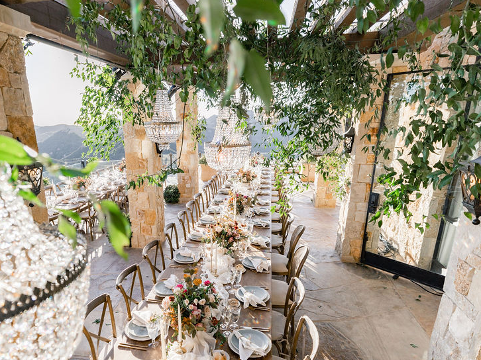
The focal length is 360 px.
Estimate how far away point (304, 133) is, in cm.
303.5
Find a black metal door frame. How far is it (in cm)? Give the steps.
Location: (372, 208)
Edges: (388, 74), (400, 275)
Size in pixels = √((400 − 388)² + (275 − 74)²) = 201 px
True size ≈ 245.0 cm
Depth = focal length × true size / size in pixels = 360 × 245.0 / 201 = 438.8 cm
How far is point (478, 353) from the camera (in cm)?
208.4
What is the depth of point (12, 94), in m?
2.593
